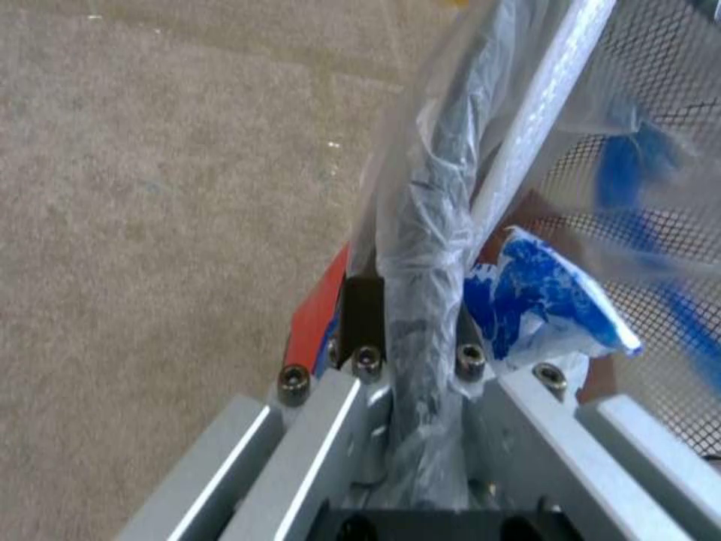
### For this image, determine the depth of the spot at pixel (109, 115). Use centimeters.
about 49.7cm

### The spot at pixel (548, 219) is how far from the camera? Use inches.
about 9.3in

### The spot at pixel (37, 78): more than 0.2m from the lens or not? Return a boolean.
true

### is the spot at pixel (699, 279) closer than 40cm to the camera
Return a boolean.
true

